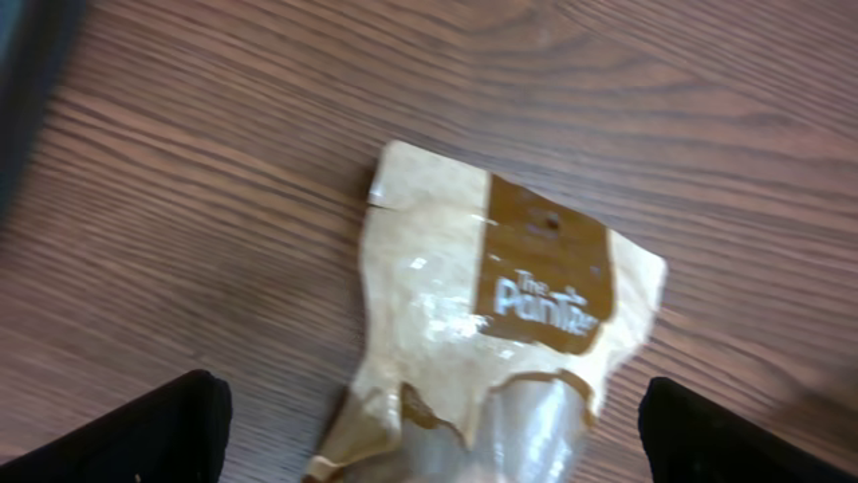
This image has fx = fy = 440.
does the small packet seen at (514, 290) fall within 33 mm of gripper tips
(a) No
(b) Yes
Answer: a
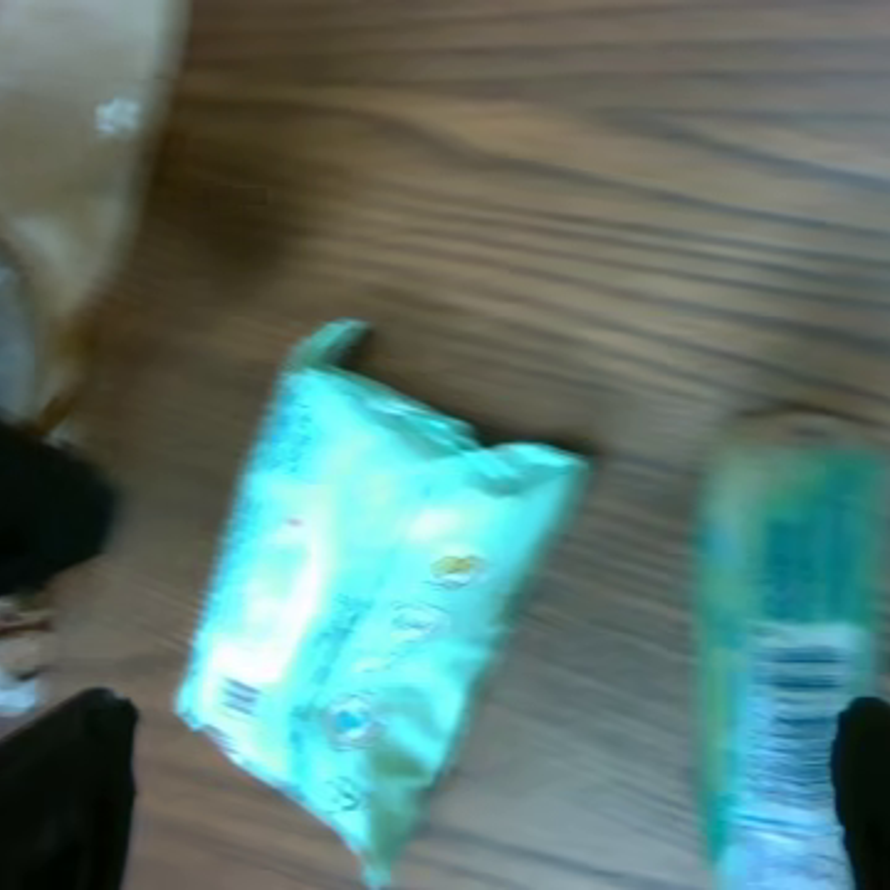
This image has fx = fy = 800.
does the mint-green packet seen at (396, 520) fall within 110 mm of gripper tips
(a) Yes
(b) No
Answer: a
